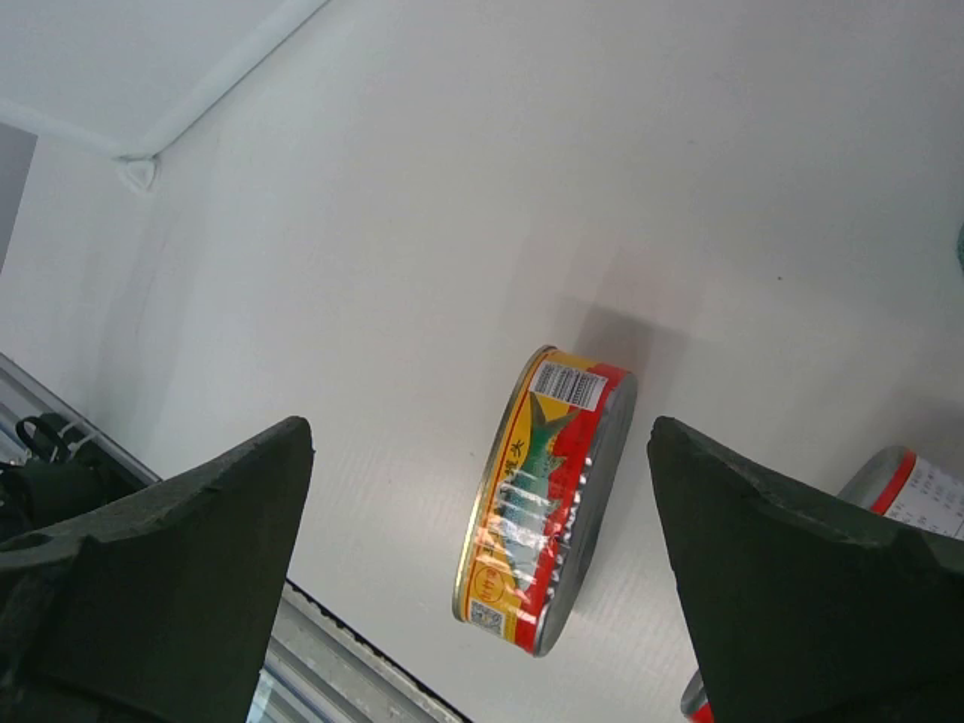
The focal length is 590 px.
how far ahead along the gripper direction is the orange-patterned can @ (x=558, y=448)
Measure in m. 0.049 m.
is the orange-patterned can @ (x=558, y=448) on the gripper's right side Yep.
